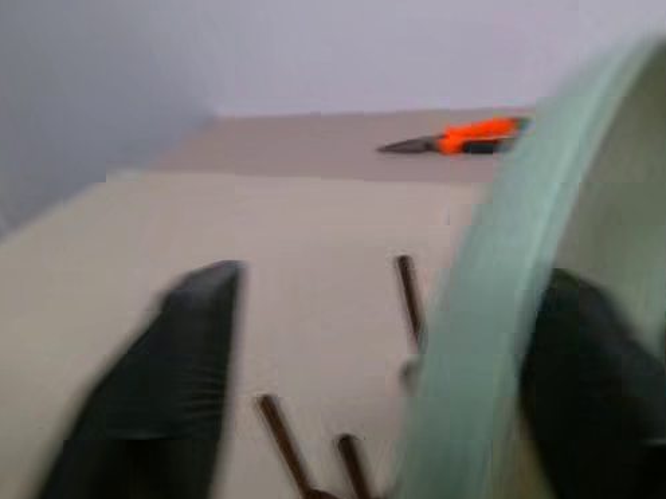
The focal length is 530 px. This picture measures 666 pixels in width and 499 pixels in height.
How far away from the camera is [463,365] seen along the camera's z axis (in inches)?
3.15

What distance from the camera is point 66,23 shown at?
0.853m

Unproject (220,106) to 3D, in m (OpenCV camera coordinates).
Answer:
(-0.174, -0.222, 0.814)

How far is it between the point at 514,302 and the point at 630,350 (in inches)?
0.63

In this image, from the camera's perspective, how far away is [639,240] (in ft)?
0.636

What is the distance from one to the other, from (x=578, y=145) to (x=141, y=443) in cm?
7.8

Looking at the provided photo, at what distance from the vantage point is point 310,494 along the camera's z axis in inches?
8.99

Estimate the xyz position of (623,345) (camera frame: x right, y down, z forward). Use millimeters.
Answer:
(38, 12, 70)

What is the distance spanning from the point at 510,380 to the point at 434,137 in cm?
50.5

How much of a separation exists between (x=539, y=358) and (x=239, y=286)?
5.2 centimetres

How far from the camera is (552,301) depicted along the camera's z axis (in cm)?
8.0

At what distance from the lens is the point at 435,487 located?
80mm

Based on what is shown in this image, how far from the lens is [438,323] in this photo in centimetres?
8.5

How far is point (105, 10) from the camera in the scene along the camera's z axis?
807 millimetres

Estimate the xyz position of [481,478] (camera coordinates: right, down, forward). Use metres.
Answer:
(0.021, 0.033, 0.077)

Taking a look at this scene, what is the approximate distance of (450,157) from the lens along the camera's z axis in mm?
532

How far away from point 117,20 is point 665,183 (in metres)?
0.834

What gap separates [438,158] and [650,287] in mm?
352
